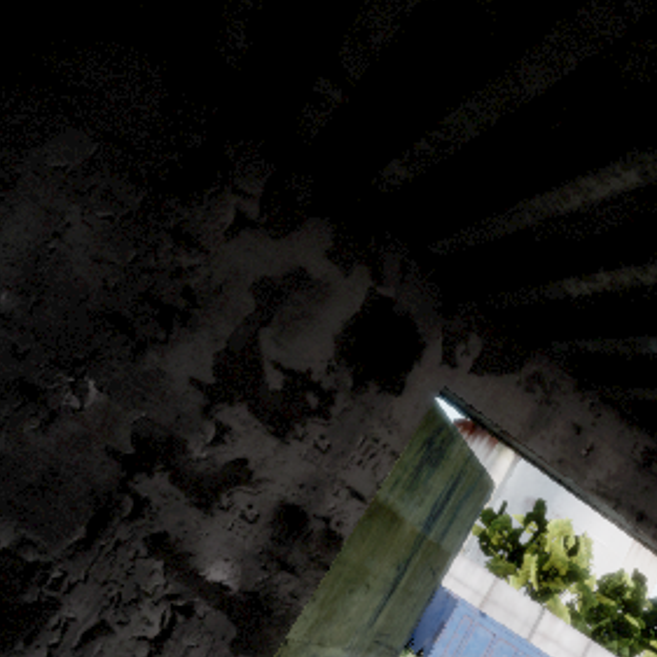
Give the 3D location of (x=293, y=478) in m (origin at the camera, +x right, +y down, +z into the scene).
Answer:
(-0.15, 0.83, 4.54)

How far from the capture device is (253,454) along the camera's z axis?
14.8 feet

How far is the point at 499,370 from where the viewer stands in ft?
15.8

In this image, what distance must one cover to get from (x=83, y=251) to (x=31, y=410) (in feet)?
2.78

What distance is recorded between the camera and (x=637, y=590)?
3996 centimetres

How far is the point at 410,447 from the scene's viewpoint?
17.0ft

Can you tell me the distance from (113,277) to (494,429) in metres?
2.53

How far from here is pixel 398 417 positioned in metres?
4.68

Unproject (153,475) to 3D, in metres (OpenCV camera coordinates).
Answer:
(-0.87, 0.76, 4.40)

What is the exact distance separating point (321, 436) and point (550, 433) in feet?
4.99

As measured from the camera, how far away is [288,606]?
451 cm

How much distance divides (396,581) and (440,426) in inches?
56.6

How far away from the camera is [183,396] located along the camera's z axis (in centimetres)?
444

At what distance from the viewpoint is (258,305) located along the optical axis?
4532 millimetres

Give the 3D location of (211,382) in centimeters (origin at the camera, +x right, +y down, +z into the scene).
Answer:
(-60, 28, 447)

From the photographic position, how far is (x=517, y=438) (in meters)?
4.84
